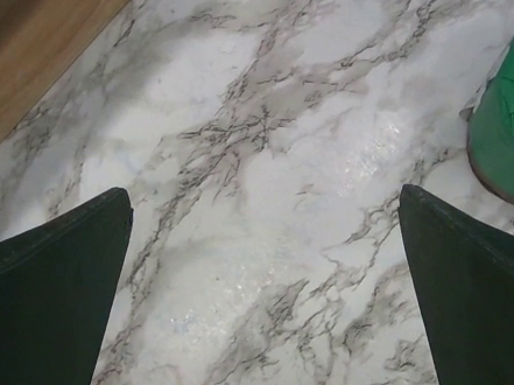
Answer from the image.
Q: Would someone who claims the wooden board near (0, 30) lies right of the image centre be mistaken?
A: yes
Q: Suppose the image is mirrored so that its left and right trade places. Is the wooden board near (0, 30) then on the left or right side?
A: right
